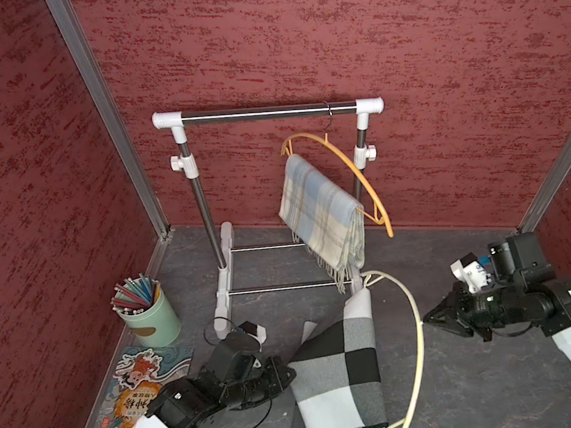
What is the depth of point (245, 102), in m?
0.935
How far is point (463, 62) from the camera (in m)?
0.865
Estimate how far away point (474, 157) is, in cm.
107.1
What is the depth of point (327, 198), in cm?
86.4
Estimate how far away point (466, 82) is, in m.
0.901
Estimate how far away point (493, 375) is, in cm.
92.6
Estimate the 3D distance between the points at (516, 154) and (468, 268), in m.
0.579
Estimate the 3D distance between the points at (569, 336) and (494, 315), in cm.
12.1
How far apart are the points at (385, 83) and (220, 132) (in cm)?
44.2
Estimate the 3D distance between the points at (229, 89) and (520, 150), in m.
0.787
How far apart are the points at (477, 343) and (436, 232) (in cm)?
39.5
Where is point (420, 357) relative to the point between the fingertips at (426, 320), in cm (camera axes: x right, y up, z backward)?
-1.8, -6.2, 2.8
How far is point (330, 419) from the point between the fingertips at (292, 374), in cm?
11.2
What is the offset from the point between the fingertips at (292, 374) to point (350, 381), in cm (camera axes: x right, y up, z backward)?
11.4, -0.2, 3.3
